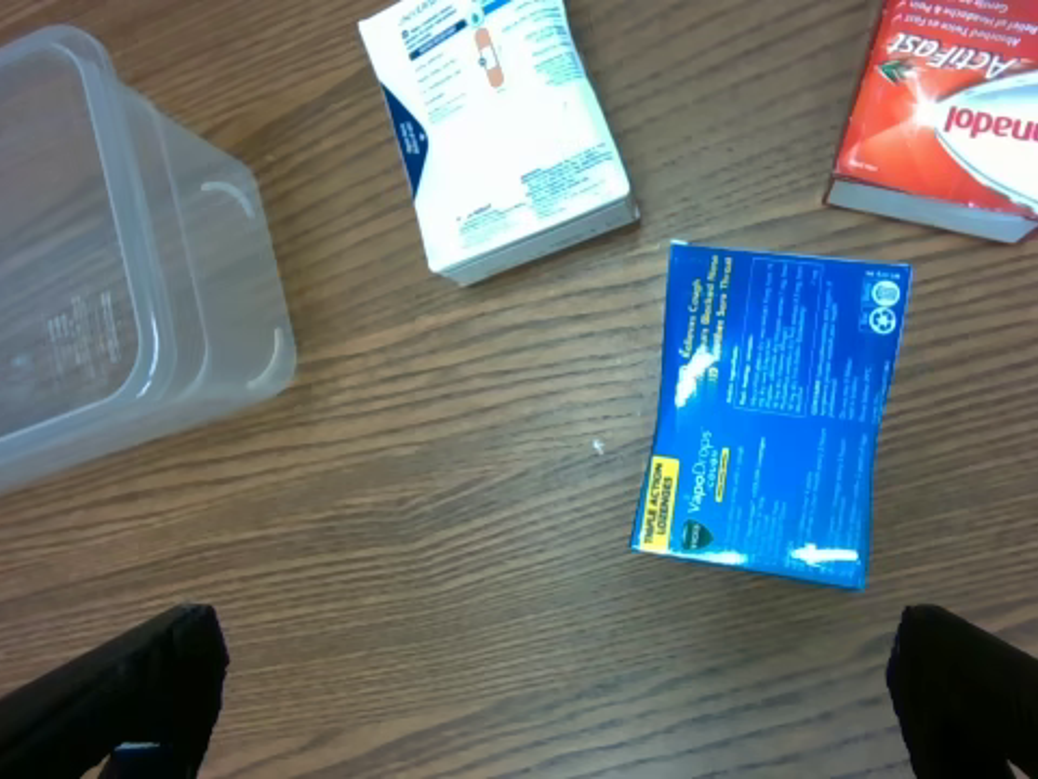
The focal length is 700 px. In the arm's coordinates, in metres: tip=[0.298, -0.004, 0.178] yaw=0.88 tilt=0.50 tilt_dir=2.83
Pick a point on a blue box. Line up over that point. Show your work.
Blue box: at (781, 321)
Where the gripper would land: (636, 500)
Gap right in the image ≈ 0.049 m
Gap up in the image ≈ 0.063 m
Image right, in the arm's axes = (cos(yaw), sin(yaw)) = (cos(0.88), sin(0.88)) = (0.637, 0.771)
Image up, in the arm's axes = (-sin(yaw), cos(yaw)) = (-0.771, 0.637)
Move = gap right × image right + gap up × image up = 0.049 × (0.637, 0.771) + 0.063 × (-0.771, 0.637) = (-0.017, 0.078) m
Goal = tip + move = (0.298, -0.004) + (-0.017, 0.078) = (0.281, 0.074) m
Length of the move = √((-0.017)² + 0.078²) = 0.080 m
Lined up before moving (within 0.02 m)? 0.080 ≥ 0.02, so no
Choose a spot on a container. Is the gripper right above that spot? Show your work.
Container: at (74, 317)
Where the gripper would land: (636, 500)
Gap right in the image ≈ -0.278 m
Gap up in the image ≈ 0.077 m
Image right, in the arm's axes = (cos(yaw), sin(yaw)) = (cos(0.88), sin(0.88)) = (0.637, 0.771)
Image up, in the arm's axes = (-sin(yaw), cos(yaw)) = (-0.771, 0.637)
Move = gap right × image right + gap up × image up = -0.278 × (0.637, 0.771) + 0.077 × (-0.771, 0.637) = (-0.236, -0.165) m
Goal = tip + move = (0.298, -0.004) + (-0.236, -0.165) = (0.062, -0.169) m
Length of the move = √((-0.236)² + (-0.165)²) = 0.288 m
Lined up (within 0.02 m)? 0.288 ≥ 0.02, so no
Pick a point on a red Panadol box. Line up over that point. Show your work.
Red Panadol box: at (954, 154)
Where the gripper would land: (636, 500)
Gap right in the image ≈ 0.106 m
Gap up in the image ≈ 0.117 m
Image right, in the arm's axes = (cos(yaw), sin(yaw)) = (cos(0.88), sin(0.88)) = (0.637, 0.771)
Image up, in the arm's axes = (-sin(yaw), cos(yaw)) = (-0.771, 0.637)
Move = gap right × image right + gap up × image up = 0.106 × (0.637, 0.771) + 0.117 × (-0.771, 0.637) = (-0.023, 0.156) m
Goal = tip + move = (0.298, -0.004) + (-0.023, 0.156) = (0.275, 0.152) m
Length of the move = √((-0.023)² + 0.156²) = 0.158 m
Lined up before moving (within 0.02 m)? 0.158 ≥ 0.02, so no
